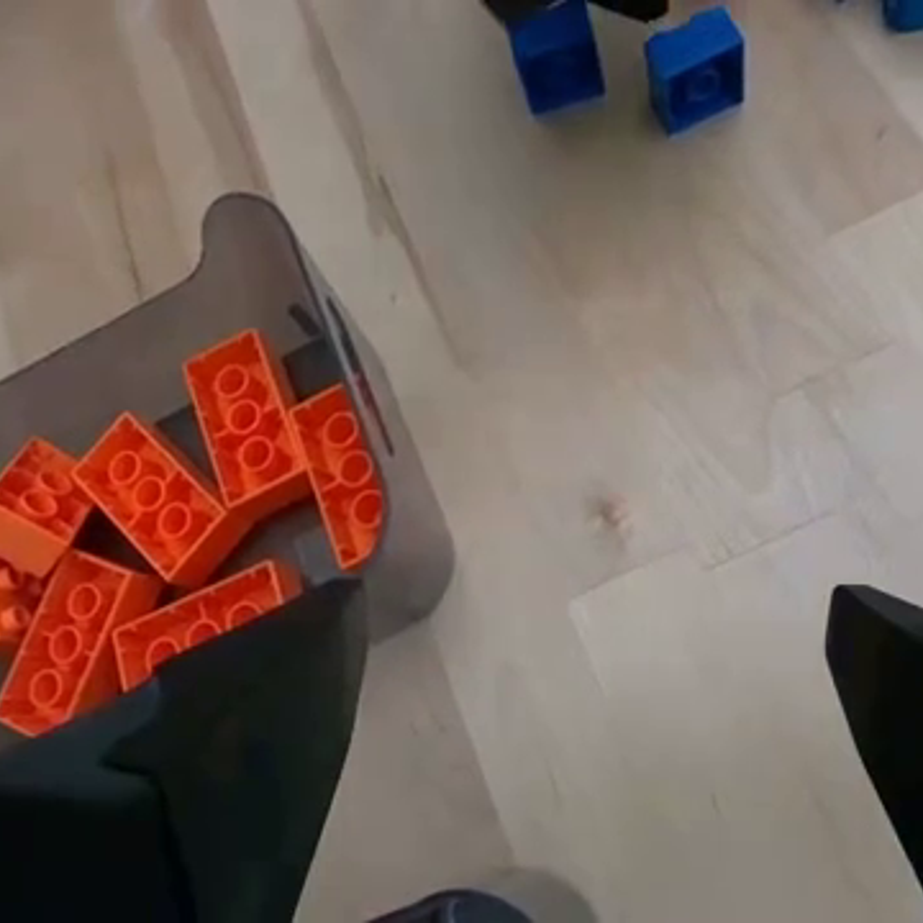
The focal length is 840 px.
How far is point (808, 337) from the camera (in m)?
0.29
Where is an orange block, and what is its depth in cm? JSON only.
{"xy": [101, 593], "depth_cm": 29.2}
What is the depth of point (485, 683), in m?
0.28
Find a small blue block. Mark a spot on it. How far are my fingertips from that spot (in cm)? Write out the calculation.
Where the fingertips would meet: pixel (610, 611), depth: about 10.9 cm
Small blue block: pixel (693, 52), depth: about 29.8 cm
Ahead = object depth - fingertip depth = 29.8 - 10.9 = 18.9 cm
Right of the fingertips: about 4.8 cm
Down from the fingertips: about -16.9 cm
Distance = sqrt(ahead^2 + right^2 + down^2) = sqrt(18.9^2 + 4.8^2 + (-16.9)^2) = 25.8 cm
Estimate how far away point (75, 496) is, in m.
0.31
